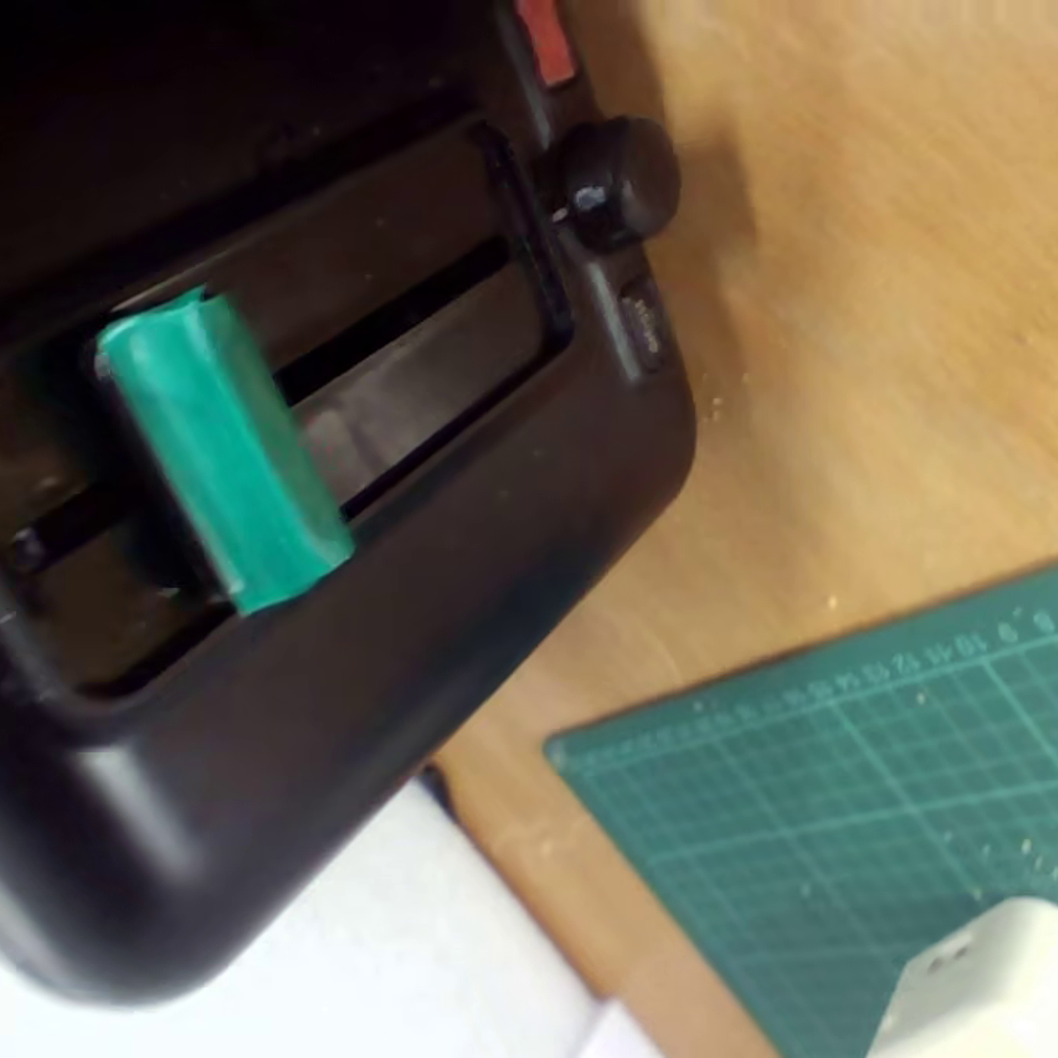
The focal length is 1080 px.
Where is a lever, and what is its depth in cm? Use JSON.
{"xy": [626, 181], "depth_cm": 30.2}
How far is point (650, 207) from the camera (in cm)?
30.9
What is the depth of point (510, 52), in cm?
29.9
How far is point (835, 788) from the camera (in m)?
0.484
